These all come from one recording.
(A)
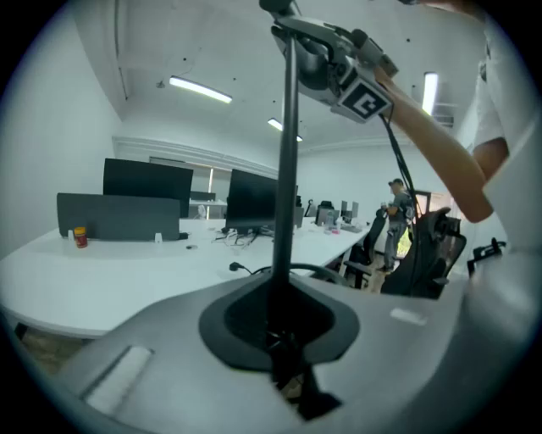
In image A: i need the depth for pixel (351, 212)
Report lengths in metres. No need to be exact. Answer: approximately 2.5 meters
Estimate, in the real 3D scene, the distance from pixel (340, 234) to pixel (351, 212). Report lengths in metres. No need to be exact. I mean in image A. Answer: approximately 1.4 meters
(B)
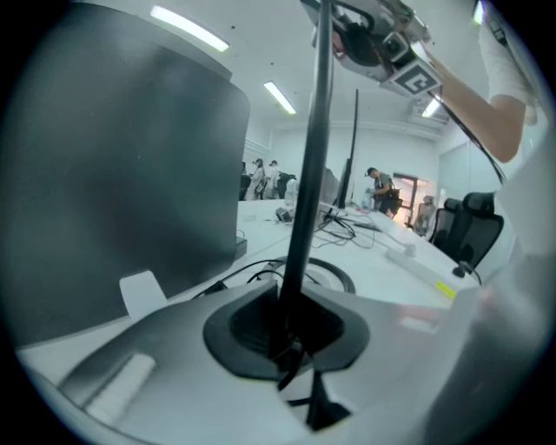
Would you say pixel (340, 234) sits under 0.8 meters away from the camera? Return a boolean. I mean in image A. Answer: false
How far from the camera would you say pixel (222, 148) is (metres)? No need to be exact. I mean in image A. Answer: approximately 3.3 meters
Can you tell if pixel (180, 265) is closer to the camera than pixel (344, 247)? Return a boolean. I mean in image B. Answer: true
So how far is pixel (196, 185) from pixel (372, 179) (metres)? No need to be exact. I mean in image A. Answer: approximately 4.8 meters
